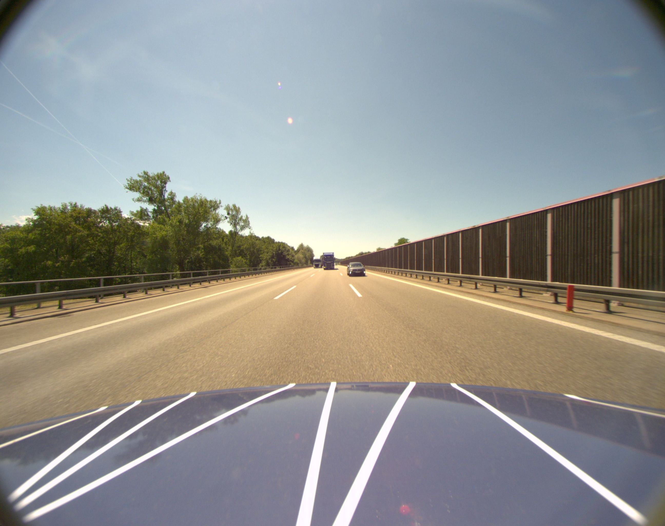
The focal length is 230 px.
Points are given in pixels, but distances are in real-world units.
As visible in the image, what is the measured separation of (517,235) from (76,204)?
87655 mm

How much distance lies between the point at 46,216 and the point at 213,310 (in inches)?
2923

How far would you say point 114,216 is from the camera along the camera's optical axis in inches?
2368

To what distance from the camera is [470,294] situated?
10407 millimetres

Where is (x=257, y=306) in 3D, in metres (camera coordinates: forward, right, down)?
(9.30, -3.03, 1.62)

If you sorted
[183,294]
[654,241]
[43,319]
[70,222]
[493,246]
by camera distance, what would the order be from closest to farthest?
[654,241] < [43,319] < [493,246] < [183,294] < [70,222]

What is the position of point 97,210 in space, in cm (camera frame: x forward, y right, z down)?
(5593, -5671, -1326)

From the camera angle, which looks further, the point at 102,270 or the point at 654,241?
the point at 102,270

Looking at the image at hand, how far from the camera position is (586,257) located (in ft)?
24.3

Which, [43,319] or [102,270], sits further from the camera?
[102,270]

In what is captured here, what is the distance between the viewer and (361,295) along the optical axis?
11717 millimetres

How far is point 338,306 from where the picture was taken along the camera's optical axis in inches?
353

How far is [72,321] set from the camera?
7.72 m

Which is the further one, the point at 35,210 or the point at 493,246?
the point at 35,210

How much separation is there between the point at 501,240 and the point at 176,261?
68.0 meters

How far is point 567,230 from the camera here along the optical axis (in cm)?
798

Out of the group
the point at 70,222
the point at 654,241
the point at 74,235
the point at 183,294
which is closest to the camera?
the point at 654,241

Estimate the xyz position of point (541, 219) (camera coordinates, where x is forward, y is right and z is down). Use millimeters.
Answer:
(8965, 7965, -1771)

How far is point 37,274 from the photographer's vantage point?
171 feet

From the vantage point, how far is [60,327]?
6.98 m

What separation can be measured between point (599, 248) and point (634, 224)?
1005 mm

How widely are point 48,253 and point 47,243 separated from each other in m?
4.23

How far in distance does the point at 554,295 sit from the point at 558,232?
113 inches
